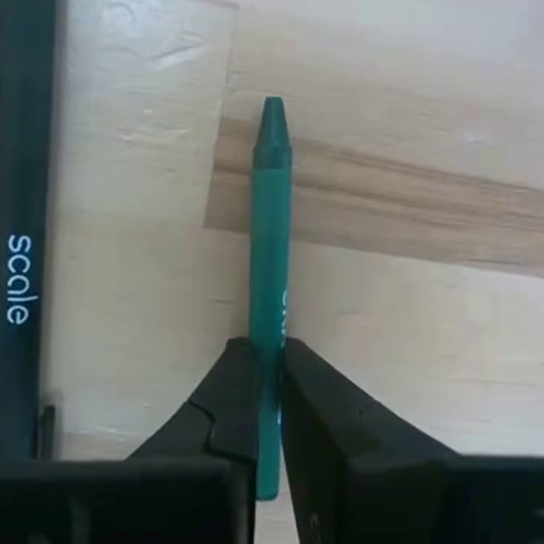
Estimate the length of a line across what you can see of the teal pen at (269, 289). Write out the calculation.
Real size ≈ 9.0 cm
Opposite edges: (265, 499), (273, 97)
Size in the image = √((273 - 265)² + (499 - 97)²) = 402 px
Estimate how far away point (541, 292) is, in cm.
11.1
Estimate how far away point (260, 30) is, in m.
0.09
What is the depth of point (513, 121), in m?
0.10
